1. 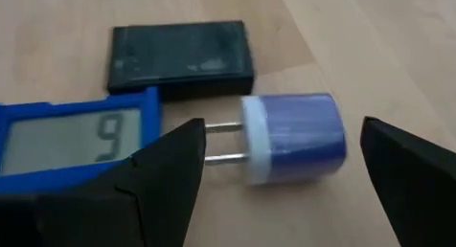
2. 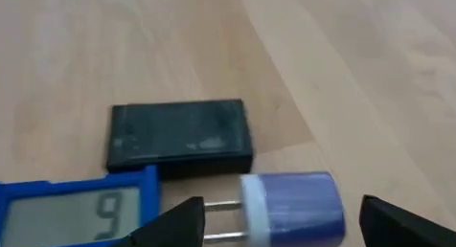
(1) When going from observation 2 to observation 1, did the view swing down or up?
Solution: down
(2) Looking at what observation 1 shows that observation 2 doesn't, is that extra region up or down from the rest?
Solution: down
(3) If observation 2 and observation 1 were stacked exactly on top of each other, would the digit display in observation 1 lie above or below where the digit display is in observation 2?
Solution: above
